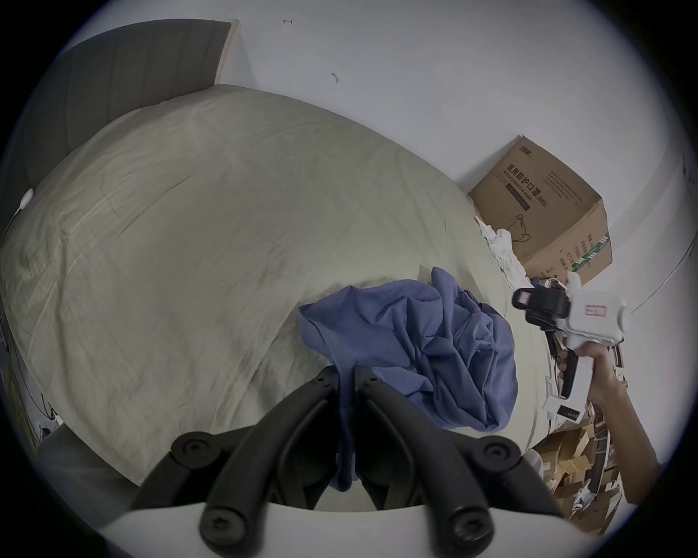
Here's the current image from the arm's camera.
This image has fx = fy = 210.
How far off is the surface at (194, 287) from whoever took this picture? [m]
0.169 m

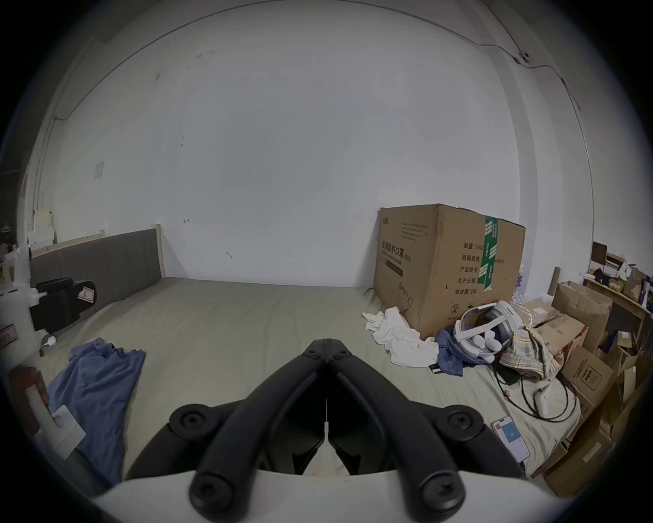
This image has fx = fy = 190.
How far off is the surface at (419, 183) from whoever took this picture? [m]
1.080 m

